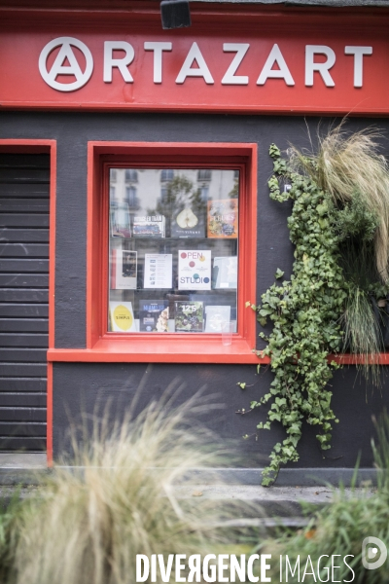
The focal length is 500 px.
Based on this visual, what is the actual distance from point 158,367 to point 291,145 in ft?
8.35

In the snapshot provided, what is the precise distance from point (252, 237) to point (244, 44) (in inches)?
74.4

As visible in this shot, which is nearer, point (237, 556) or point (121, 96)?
point (237, 556)

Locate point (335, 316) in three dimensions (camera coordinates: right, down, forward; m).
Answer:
(1.33, 0.23, 4.68)

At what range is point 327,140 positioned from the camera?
473 cm

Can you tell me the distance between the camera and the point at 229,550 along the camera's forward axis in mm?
2875

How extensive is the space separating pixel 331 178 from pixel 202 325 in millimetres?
1977

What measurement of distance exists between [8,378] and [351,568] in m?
3.86

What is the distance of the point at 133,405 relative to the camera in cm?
482

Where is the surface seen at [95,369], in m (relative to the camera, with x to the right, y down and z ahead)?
(-0.96, 0.75, 4.87)

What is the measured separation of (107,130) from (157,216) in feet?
3.30

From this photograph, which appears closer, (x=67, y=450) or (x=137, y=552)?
(x=137, y=552)

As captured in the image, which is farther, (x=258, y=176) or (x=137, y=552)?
(x=258, y=176)

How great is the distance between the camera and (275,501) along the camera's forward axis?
4.49 m

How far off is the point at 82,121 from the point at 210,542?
3939mm

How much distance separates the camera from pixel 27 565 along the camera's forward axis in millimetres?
2615

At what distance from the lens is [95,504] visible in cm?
263

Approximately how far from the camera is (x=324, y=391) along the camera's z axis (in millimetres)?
4656

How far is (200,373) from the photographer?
4879mm

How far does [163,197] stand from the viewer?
5371mm

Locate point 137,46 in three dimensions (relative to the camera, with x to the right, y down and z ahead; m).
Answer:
(-0.56, -2.40, 4.88)
